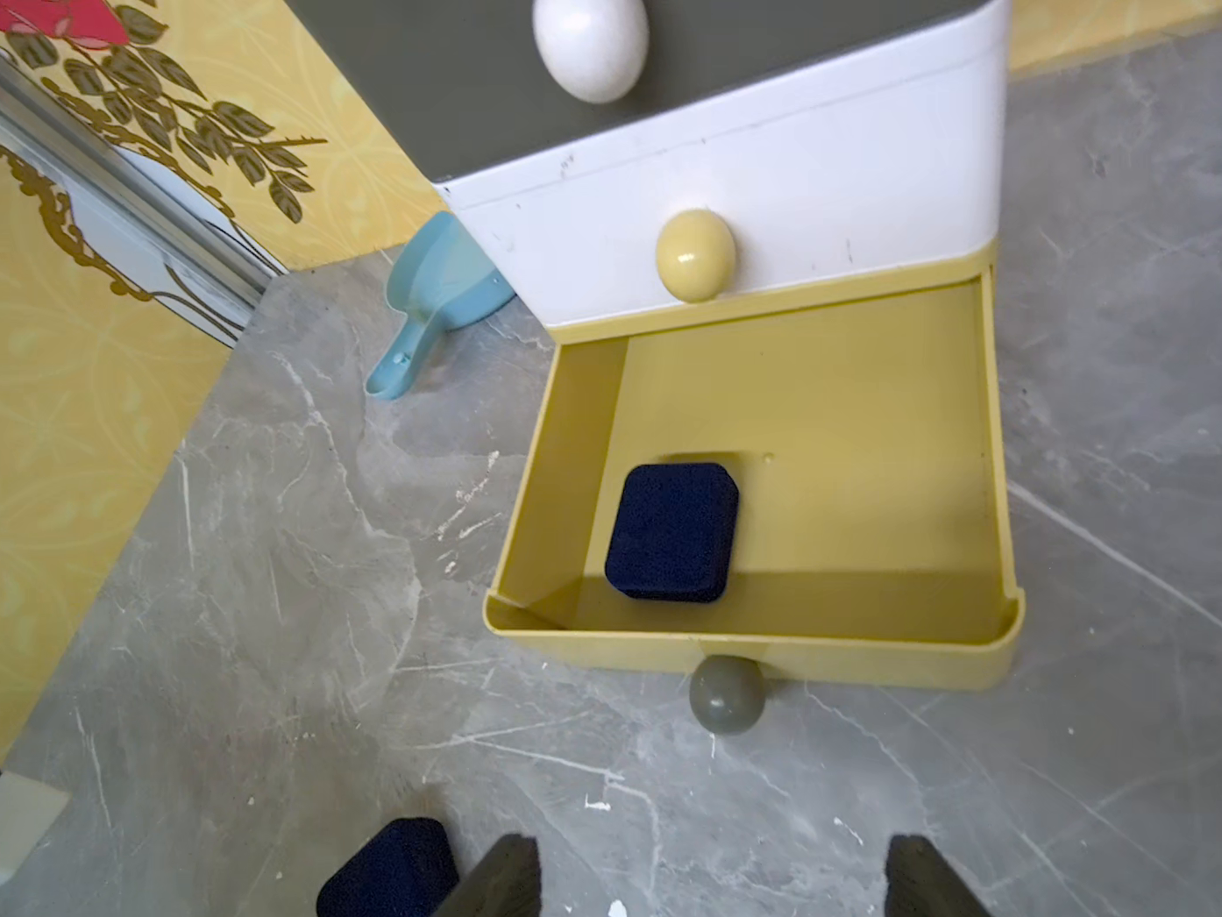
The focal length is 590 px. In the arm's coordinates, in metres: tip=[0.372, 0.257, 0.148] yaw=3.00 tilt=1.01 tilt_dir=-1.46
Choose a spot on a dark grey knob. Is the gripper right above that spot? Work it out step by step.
Dark grey knob: at (726, 685)
Going straight down, the gripper lands at: (849, 874)
Gap right in the image ~ -0.031 m
Gap up in the image ~ 0.055 m
Image right, in the arm's axes = (cos(yaw), sin(yaw)) = (cos(3.00), sin(3.00)) = (-0.990, 0.141)
Image up, in the arm's axes = (-sin(yaw), cos(yaw)) = (-0.141, -0.990)
Move = gap right * image right + gap up * image up = -0.031 * (-0.990, 0.141) + 0.055 * (-0.141, -0.990) = (0.023, -0.059) m
Target = tip + move = (0.372, 0.257) + (0.023, -0.059) = (0.395, 0.198) m
Distance to move = sqrt(0.023**2 + (-0.059)**2) = 0.063 m
Lined up (within 0.02 m)? 0.063 >= 0.02, so no
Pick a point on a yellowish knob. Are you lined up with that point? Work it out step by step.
Yellowish knob: at (697, 243)
Going straight down, the gripper lands at: (849, 874)
Gap right in the image ~ -0.012 m
Gap up in the image ~ 0.172 m
Image right, in the arm's axes = (cos(yaw), sin(yaw)) = (cos(3.00), sin(3.00)) = (-0.990, 0.141)
Image up, in the arm's axes = (-sin(yaw), cos(yaw)) = (-0.141, -0.990)
Move = gap right * image right + gap up * image up = -0.012 * (-0.990, 0.141) + 0.172 * (-0.141, -0.990) = (-0.012, -0.172) m
Target = tip + move = (0.372, 0.257) + (-0.012, -0.172) = (0.360, 0.085) m
Distance to move = sqrt((-0.012)**2 + (-0.172)**2) = 0.172 m
Lined up (within 0.02 m)? 0.172 >= 0.02, so no
